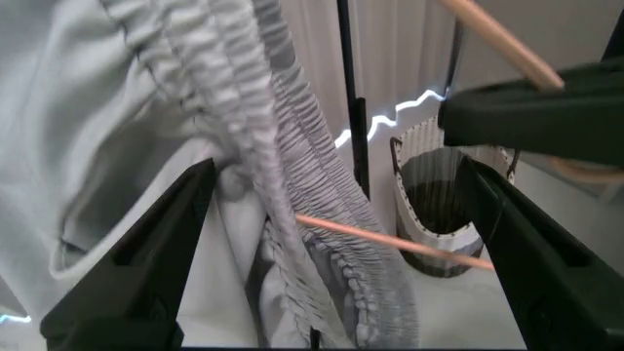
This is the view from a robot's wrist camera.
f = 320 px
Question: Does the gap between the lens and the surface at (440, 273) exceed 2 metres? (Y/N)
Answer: N.

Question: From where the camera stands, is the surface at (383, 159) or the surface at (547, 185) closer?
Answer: The surface at (547, 185).

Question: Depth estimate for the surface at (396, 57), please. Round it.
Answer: About 1.6 metres.

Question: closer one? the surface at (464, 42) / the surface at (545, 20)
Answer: The surface at (545, 20).

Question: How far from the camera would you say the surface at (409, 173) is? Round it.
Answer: About 1.2 metres.

